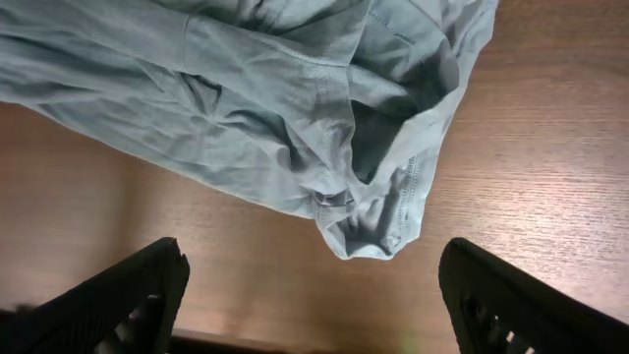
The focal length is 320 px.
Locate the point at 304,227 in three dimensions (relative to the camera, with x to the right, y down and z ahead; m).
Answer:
(-0.007, 0.050, 0.308)

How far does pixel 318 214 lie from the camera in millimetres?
248

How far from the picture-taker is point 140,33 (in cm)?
25.5

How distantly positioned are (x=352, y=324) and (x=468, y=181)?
0.195 meters

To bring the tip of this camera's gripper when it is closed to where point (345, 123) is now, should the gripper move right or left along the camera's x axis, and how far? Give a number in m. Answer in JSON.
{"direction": "right", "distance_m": 0.022}

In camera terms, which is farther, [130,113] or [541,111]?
[130,113]

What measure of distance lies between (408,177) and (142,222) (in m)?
0.291

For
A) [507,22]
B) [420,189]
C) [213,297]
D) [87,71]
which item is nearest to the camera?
[507,22]

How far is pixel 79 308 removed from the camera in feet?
0.203

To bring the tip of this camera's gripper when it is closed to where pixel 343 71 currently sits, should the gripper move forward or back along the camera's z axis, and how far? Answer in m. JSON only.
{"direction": "forward", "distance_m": 0.111}

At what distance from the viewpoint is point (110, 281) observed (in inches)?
2.78

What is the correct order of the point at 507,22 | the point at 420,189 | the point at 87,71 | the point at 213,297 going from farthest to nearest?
the point at 213,297 → the point at 87,71 → the point at 420,189 → the point at 507,22

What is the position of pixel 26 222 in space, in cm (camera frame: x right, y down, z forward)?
(-36.3, 6.0, 40.1)

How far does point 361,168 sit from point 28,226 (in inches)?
17.44

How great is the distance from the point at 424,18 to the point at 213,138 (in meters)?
0.196

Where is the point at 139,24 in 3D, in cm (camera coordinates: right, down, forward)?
(-13.8, -12.1, 25.3)

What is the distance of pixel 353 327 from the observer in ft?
1.118

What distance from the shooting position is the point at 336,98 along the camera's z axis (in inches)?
8.18

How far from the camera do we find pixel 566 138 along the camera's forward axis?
22.6 centimetres

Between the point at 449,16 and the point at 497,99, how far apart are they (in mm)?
69

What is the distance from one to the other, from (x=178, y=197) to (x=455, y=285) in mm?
304

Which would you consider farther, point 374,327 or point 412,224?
point 374,327

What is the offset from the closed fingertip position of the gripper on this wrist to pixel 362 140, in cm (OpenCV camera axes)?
(3.6, -6.0, 12.9)

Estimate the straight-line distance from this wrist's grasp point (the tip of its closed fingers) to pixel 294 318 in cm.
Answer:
29.1

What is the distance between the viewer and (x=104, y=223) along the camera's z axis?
1.216 feet

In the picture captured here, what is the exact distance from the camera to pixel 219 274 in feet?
1.177

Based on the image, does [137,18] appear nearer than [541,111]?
No
